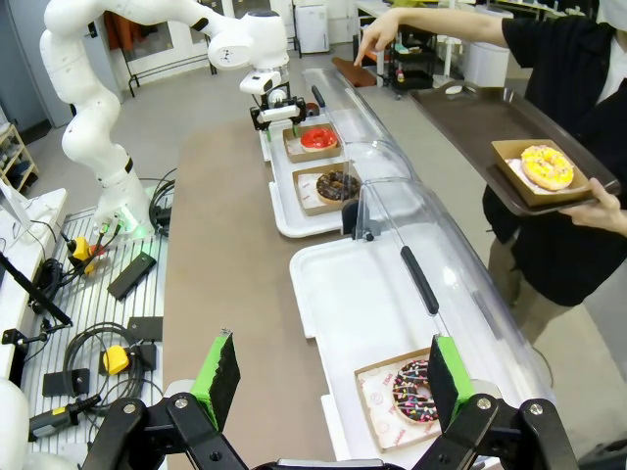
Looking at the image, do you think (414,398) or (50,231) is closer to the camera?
(414,398)

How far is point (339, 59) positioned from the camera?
349.4cm

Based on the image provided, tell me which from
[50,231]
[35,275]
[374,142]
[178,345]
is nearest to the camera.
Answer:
[178,345]

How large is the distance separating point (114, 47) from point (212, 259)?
13.110 ft

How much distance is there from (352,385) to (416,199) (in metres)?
0.303

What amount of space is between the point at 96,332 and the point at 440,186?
1930 millimetres

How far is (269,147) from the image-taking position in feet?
2.989

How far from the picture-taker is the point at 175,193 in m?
0.847

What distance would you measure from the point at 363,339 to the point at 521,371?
10.30 inches

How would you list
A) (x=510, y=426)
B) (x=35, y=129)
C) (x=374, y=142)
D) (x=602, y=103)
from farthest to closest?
(x=35, y=129)
(x=374, y=142)
(x=602, y=103)
(x=510, y=426)

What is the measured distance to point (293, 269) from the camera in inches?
24.70

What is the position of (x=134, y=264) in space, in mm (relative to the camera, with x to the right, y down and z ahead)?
(-480, 60, 871)

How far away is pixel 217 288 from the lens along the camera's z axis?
64.5 cm

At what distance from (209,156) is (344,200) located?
0.435 meters

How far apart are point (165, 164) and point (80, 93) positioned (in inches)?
76.95

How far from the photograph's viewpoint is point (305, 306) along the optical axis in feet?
1.906

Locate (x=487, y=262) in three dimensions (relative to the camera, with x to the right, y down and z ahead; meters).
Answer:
(0.891, 0.104, 1.680)

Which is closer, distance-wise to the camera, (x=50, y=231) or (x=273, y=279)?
(x=273, y=279)

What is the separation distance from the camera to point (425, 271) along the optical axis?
0.619m

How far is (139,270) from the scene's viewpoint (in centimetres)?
85.8

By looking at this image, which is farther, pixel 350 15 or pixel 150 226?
pixel 350 15

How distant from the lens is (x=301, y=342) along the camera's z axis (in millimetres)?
562

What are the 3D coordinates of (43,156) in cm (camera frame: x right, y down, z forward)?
(-292.2, -93.5, 298.3)
